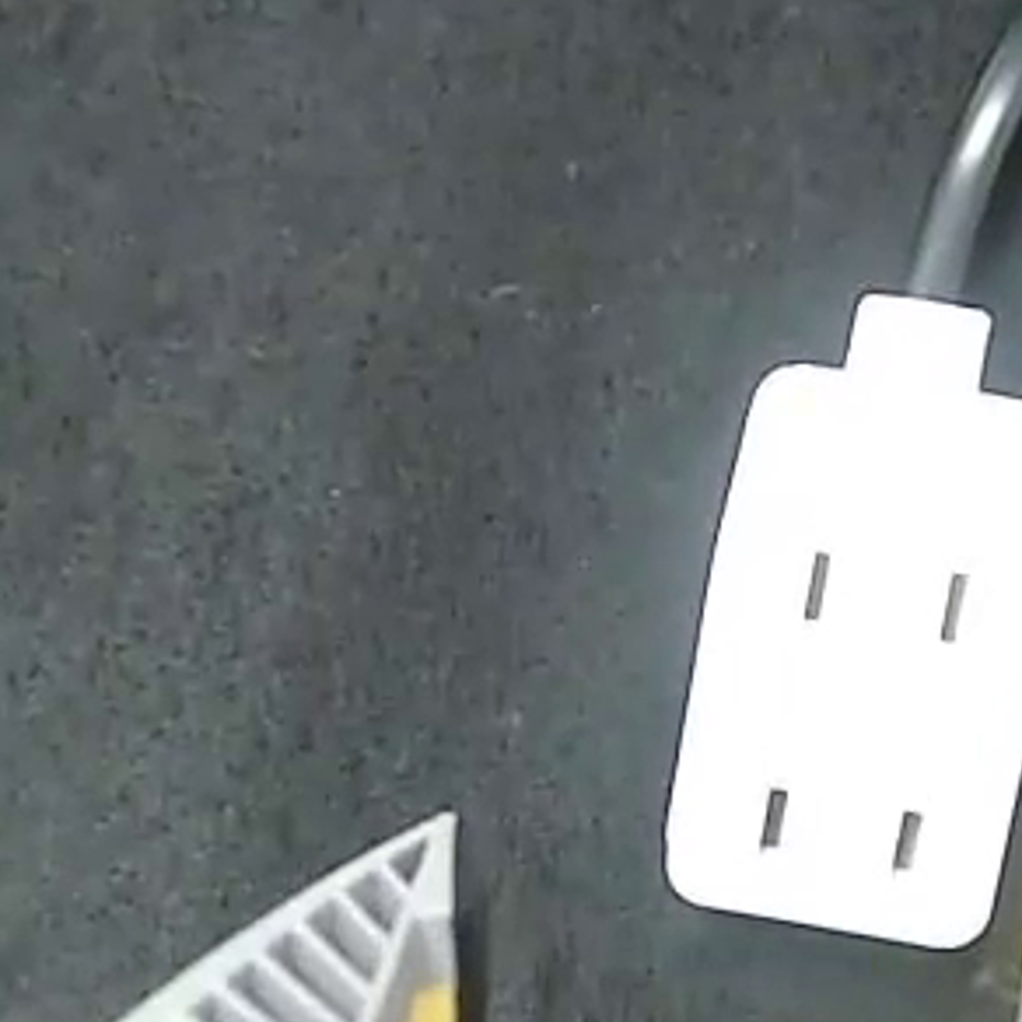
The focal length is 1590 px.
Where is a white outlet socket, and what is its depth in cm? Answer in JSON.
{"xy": [873, 659], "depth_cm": 13.6}
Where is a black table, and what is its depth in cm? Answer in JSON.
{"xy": [1, 327], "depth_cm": 15.4}
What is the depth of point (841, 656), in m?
0.14
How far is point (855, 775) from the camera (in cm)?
13.8
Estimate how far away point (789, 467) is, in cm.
13.5
